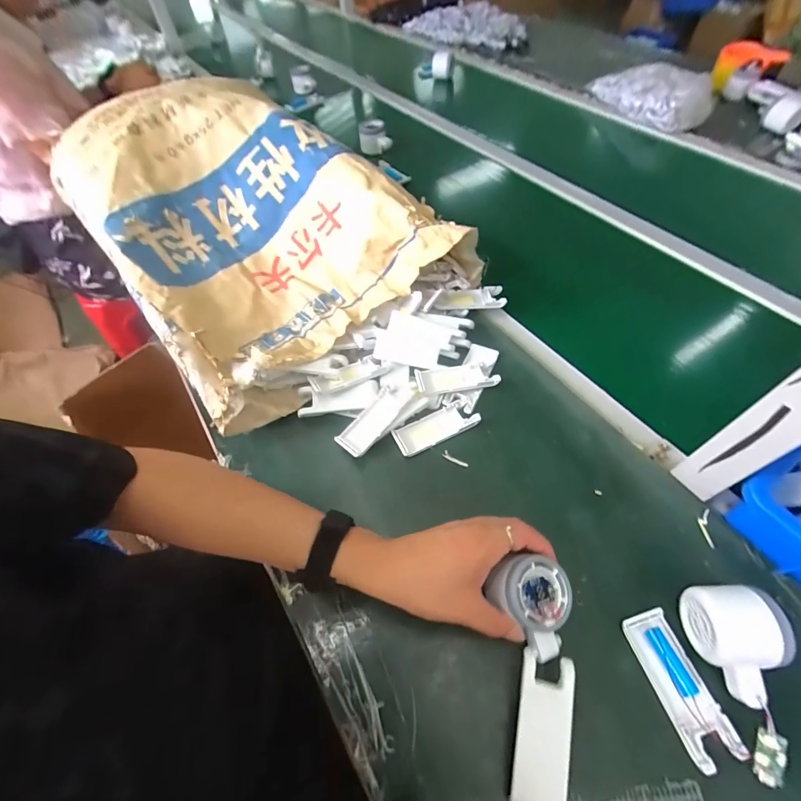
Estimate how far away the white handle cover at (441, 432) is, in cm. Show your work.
Endpoints: (399, 449), (479, 413)
Actual span ~ 10.5 cm
Apparent span = sqrt((479 - 399)**2 + (449 - 413)**2) = 88 px
Focal length ~ 390 px
Depth = focal length * actual span / apparent span = 390 * 10.5 / 88 = 46.5 cm
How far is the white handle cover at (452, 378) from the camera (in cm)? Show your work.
Endpoints: (416, 385), (499, 375)
Actual span ~ 10.5 cm
Apparent span = sqrt((499 - 416)**2 + (385 - 375)**2) = 84 px
Depth = focal length * actual span / apparent span = 390 * 10.5 / 84 = 48.8 cm
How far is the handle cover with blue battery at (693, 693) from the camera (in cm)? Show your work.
Endpoints: (623, 620), (716, 773)
Actual span ~ 14.8 cm
Apparent span = sqrt((716 - 623)**2 + (773 - 620)**2) = 179 px
Depth = focal length * actual span / apparent span = 390 * 14.8 / 179 = 32.2 cm
